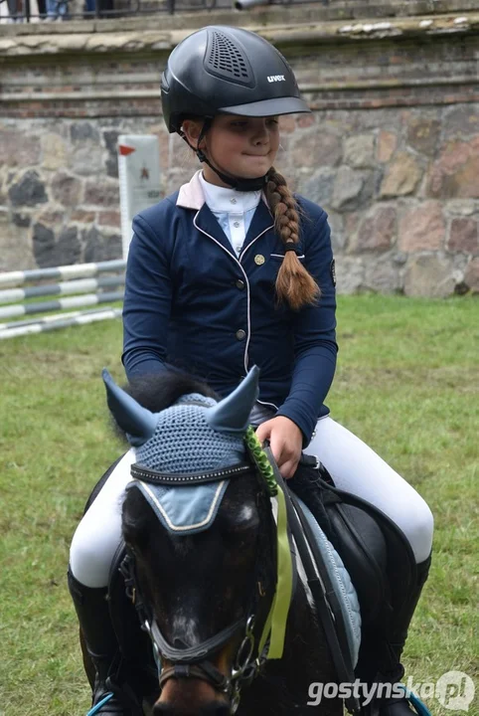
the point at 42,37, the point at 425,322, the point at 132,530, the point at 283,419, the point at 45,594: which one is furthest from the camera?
the point at 42,37

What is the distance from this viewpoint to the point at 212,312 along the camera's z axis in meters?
2.88

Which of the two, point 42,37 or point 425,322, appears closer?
point 425,322

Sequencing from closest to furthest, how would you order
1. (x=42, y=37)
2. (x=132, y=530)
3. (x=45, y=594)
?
(x=132, y=530)
(x=45, y=594)
(x=42, y=37)

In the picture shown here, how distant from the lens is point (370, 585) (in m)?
2.72

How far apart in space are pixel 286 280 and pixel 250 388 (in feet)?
2.29

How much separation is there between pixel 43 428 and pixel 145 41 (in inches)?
225

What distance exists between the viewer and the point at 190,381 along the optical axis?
7.79ft

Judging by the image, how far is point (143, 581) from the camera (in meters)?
2.13

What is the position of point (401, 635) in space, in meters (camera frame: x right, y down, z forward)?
(0.48, 0.82, 2.99)

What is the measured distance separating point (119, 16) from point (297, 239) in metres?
10.3

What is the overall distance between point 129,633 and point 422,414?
4722 millimetres

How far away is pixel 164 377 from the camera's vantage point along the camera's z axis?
2367 mm

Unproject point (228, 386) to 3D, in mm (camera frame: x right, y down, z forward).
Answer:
(-32, 80, 2857)

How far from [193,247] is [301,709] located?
4.19 ft

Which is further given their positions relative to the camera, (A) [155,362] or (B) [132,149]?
(B) [132,149]

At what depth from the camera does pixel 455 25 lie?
998 centimetres

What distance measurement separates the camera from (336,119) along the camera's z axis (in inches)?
428

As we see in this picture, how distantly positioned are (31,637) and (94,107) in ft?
28.5

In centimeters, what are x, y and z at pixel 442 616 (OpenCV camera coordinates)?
(87, 110, 435)

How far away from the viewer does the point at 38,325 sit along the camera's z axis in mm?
10164

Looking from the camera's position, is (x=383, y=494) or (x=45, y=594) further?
(x=45, y=594)

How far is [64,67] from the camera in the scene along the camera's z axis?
11.9 m
